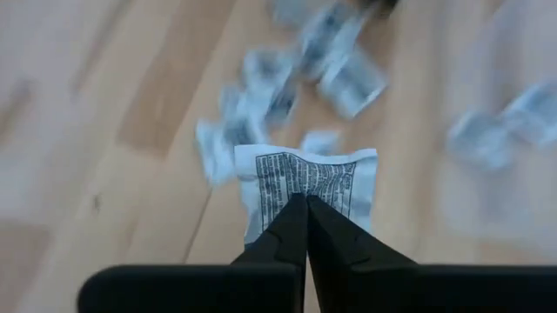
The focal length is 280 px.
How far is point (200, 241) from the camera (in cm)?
20.8
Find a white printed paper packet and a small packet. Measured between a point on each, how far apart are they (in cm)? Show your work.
White printed paper packet: at (279, 170), depth ≈ 11.4 cm
Small packet: at (528, 116), depth ≈ 26.4 cm
Offset across the image ≈ 24.0 cm
Depth offset = 26.4 - 11.4 = 15.0 cm
Distance = √(offset across the image² + depth offset²) = √(24.0² + 15.0²) = 28.3 cm
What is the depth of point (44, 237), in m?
0.197
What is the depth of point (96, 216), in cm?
20.5
